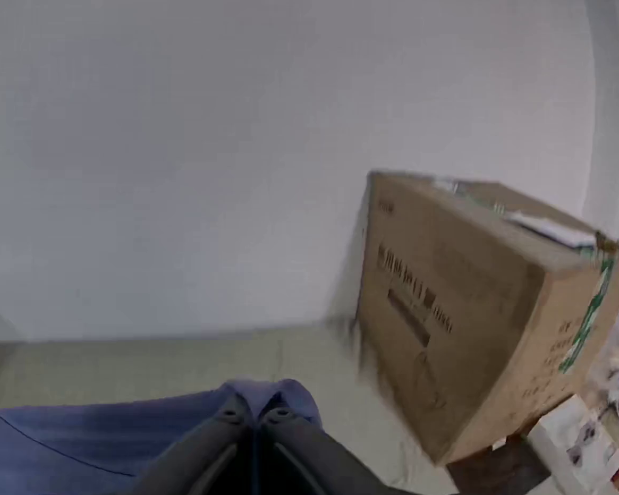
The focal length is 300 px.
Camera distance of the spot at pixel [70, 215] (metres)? approximately 0.669 metres
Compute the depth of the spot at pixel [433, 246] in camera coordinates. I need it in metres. approximately 0.619 metres
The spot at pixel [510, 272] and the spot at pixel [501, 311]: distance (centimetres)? approximately 6.5 centimetres
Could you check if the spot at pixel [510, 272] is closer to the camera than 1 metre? yes
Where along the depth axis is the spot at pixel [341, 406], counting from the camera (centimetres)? approximately 69.1 centimetres
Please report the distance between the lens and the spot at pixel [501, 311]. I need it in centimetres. approximately 42.8 centimetres
